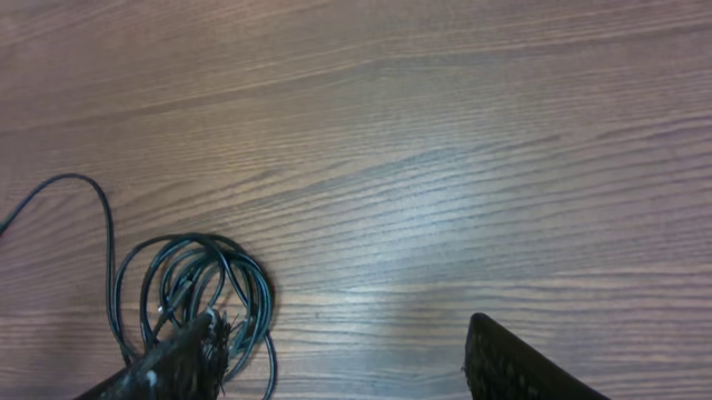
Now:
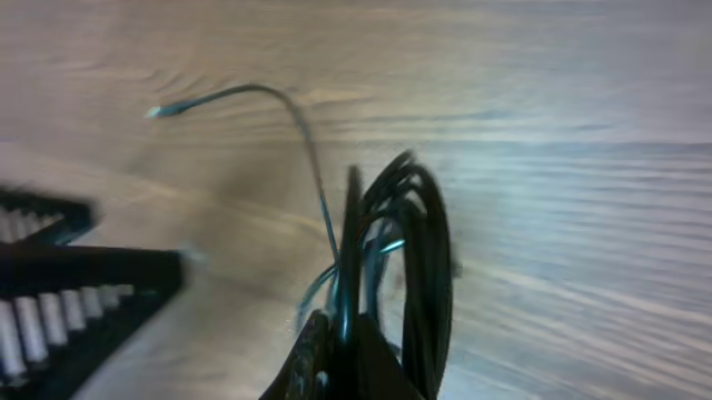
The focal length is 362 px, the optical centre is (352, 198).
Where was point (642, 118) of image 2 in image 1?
[367, 150]
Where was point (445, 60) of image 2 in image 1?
[223, 141]
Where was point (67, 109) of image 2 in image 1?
out of view
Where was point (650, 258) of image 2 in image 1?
[400, 251]
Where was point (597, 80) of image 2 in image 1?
[332, 130]
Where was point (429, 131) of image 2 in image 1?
[223, 199]
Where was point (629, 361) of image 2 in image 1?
[409, 337]
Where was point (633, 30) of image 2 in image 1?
[345, 91]
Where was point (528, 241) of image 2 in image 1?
[316, 266]
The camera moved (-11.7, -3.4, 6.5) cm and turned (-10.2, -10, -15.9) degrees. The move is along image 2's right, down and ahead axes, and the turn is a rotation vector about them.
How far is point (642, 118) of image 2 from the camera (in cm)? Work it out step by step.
Same point in image 1: (367, 150)
Lens distortion: small
Without the rotation = (367, 150) rotated by (10.2, 10, 15.9) degrees = (456, 96)
Parallax in x = 456 - 642 = -186 px
Pixels from centre = 456 - 352 = 104 px
Depth = (focal length * move right - pixels from centre * move ahead) / parallax = (362 * (-11.7) - 104 * 6.5) / (-186) = (-4235.4 - 676) / (-186) = -4911.4 / (-186) = 26.4 cm
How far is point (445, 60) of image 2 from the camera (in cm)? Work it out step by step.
Same point in image 1: (223, 141)
Lens distortion: small
Without the rotation = (223, 141) rotated by (10.2, 10, 15.9) degrees = (315, 51)
Parallax in x = 315 - 445 = -130 px
Pixels from centre = 315 - 352 = -37 px
Depth = (focal length * move right - pixels from centre * move ahead) / parallax = (362 * (-11.7) - (-37) * 6.5) / (-130) = (-4235.4 - (-240.5)) / (-130) = -3994.9 / (-130) = 30.7 cm
